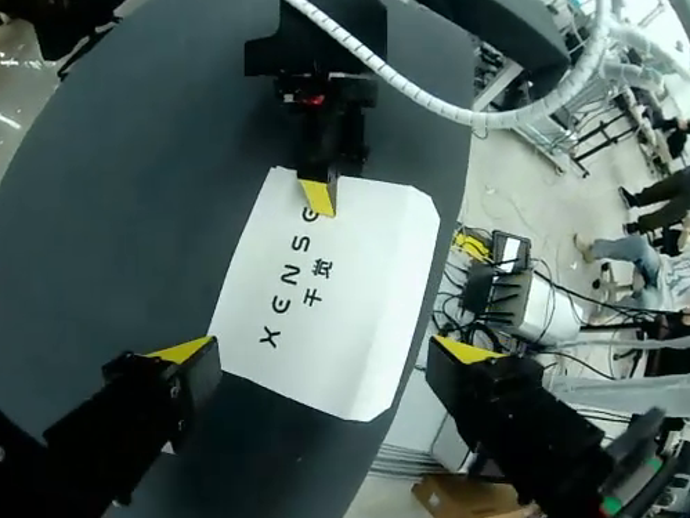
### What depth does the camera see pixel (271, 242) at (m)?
0.245 meters

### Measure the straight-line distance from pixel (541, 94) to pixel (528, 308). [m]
0.864 meters

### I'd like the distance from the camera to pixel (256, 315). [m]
0.228 meters

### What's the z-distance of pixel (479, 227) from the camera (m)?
1.260 meters

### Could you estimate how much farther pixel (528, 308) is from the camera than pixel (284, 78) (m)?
0.725 meters

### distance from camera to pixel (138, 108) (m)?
0.287 meters

